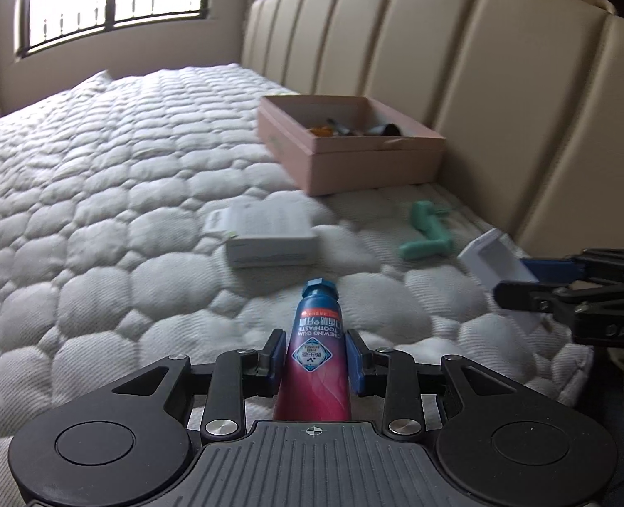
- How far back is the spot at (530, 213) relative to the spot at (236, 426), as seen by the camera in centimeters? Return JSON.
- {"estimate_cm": 23.3}
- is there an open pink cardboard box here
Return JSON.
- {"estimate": true}
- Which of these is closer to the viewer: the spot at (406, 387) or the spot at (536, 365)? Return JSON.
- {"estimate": "spot at (406, 387)"}
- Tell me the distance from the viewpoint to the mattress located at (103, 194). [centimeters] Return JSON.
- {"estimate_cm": 29.4}
